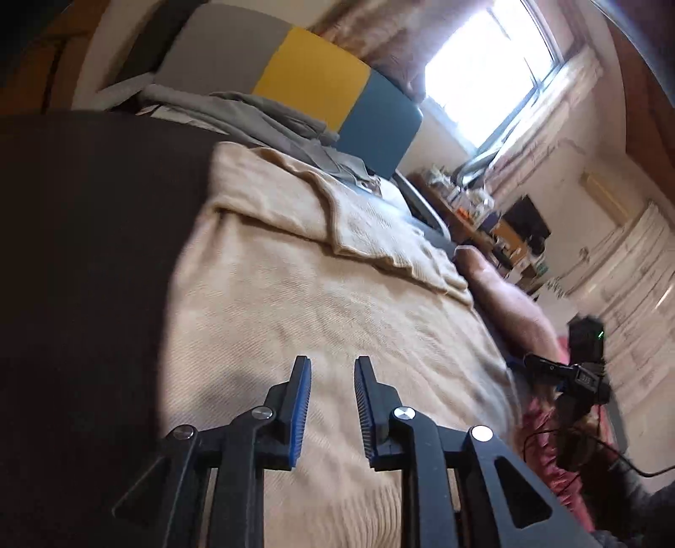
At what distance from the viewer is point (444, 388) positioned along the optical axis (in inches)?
9.85

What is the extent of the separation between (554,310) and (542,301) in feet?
0.566

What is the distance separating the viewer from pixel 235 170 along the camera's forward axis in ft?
0.845

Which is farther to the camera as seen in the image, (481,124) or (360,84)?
(481,124)

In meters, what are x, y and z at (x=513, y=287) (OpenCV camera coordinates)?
(0.480, -0.019, 0.569)

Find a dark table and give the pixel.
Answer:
[85, 253]

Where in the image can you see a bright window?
(485, 72)

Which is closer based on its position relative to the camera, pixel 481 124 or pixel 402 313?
pixel 402 313

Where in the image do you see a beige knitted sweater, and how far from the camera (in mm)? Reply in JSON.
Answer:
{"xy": [321, 295], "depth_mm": 235}

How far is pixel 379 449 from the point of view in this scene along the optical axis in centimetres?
7.0

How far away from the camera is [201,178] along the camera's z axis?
0.268m

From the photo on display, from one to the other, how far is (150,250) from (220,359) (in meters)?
0.111

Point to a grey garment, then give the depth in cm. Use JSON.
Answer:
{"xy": [262, 122], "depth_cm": 65.4}

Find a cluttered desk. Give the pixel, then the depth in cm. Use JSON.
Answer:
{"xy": [473, 202], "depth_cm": 144.7}

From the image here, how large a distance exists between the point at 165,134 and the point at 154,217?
8.74 inches

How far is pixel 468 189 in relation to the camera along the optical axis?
155.1 cm

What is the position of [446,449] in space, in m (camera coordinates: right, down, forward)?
(0.036, 0.049, 0.066)

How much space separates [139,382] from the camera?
114 mm

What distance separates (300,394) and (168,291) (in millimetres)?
128

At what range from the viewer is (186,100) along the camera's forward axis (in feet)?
1.699

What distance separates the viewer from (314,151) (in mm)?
795

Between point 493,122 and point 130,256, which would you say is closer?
point 130,256
